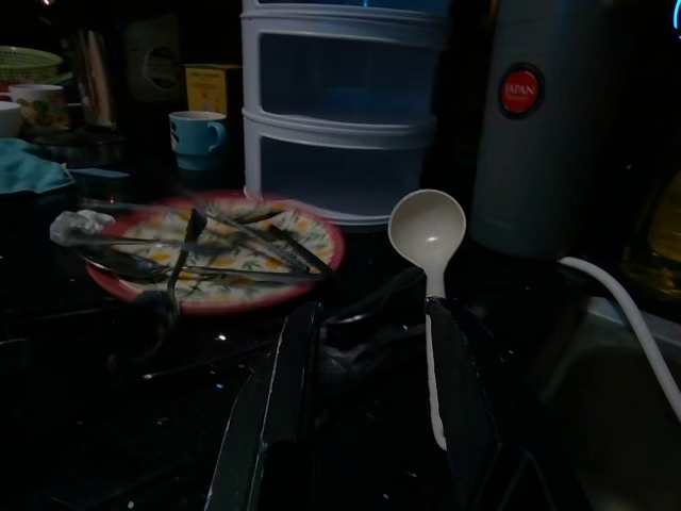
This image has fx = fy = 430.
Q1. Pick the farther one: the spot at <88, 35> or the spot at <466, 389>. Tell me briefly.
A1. The spot at <88, 35> lies farther out.

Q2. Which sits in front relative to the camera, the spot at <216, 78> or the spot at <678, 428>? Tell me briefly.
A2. Looks like the spot at <678, 428>.

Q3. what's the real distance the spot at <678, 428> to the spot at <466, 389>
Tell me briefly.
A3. 38.5 cm or so.

